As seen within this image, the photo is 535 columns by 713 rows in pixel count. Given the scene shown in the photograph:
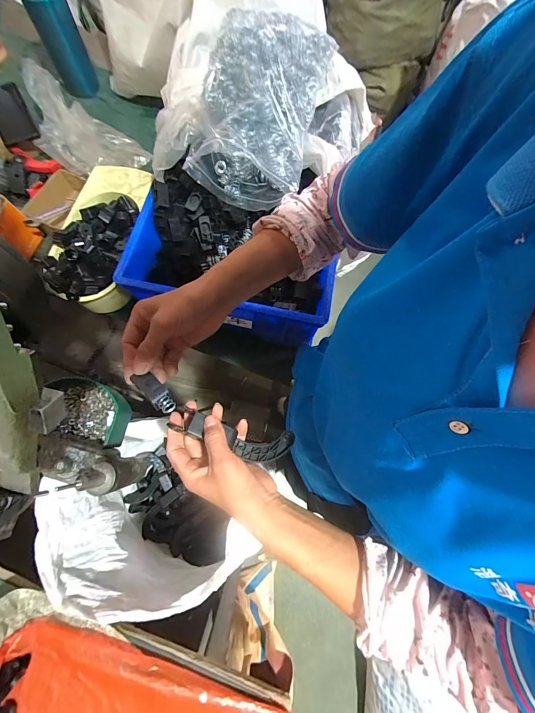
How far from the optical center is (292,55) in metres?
0.403

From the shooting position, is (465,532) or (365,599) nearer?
(465,532)

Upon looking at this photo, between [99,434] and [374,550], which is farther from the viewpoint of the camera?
[99,434]

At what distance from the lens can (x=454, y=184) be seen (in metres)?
0.180

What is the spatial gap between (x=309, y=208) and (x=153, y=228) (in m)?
0.290

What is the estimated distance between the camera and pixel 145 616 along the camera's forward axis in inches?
16.68

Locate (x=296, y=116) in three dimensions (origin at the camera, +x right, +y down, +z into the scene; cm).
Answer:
(4.2, -34.4, 43.6)

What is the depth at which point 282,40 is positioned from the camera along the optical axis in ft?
1.278

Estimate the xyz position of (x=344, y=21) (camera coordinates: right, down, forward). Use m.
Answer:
(0.272, -1.187, 1.077)

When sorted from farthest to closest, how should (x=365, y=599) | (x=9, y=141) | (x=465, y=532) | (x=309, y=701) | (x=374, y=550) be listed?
(x=309, y=701) → (x=9, y=141) → (x=374, y=550) → (x=365, y=599) → (x=465, y=532)

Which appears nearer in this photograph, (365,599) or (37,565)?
(365,599)

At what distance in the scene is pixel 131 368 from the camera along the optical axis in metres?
0.317

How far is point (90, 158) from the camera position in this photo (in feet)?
1.995

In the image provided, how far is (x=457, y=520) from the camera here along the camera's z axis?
184 mm

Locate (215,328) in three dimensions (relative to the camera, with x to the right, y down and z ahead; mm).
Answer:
(-59, -32, 343)

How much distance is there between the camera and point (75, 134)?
57.3 centimetres

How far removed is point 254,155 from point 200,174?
0.285ft

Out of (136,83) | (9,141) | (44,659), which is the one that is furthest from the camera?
(136,83)

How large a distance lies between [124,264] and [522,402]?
48.6 cm

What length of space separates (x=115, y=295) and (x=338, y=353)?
42.6 centimetres

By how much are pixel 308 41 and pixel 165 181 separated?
27.7 centimetres

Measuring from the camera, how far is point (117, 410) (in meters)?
0.458

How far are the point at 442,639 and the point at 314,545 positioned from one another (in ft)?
0.372
